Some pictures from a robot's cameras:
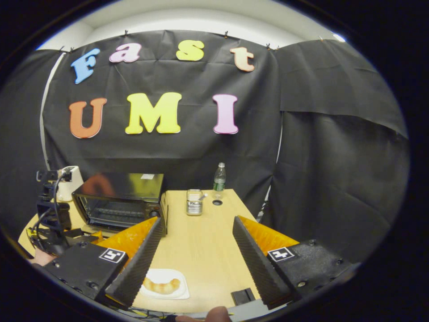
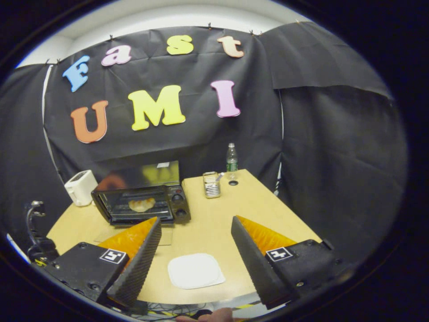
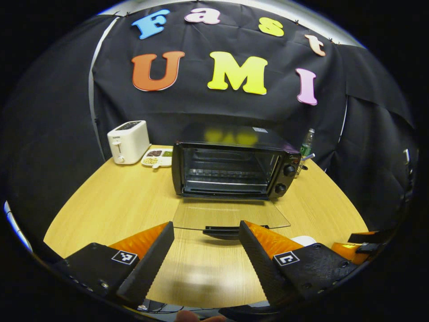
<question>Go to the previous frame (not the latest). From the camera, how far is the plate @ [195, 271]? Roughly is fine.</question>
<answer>Depth: 271mm.</answer>
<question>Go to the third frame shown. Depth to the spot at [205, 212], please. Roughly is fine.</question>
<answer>It's about 381mm away.</answer>
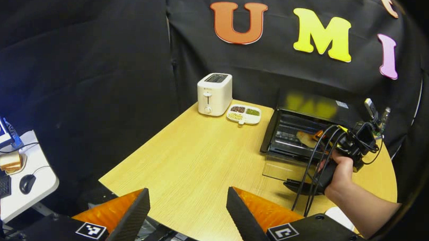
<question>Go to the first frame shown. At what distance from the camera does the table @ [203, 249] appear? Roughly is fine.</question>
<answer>It's 395mm away.</answer>
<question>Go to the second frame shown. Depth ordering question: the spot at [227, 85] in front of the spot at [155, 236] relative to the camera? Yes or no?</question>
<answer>no</answer>
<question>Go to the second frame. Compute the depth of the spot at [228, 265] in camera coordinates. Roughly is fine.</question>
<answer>The spot at [228, 265] sits about 291mm away.</answer>
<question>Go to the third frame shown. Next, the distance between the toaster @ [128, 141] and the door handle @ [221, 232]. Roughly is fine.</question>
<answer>Around 507mm, point to point.</answer>
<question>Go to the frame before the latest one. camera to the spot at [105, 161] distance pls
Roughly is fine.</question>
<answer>772mm or so.</answer>
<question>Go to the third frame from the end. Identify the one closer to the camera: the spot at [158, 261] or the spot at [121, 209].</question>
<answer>The nearer one is the spot at [158, 261].</answer>
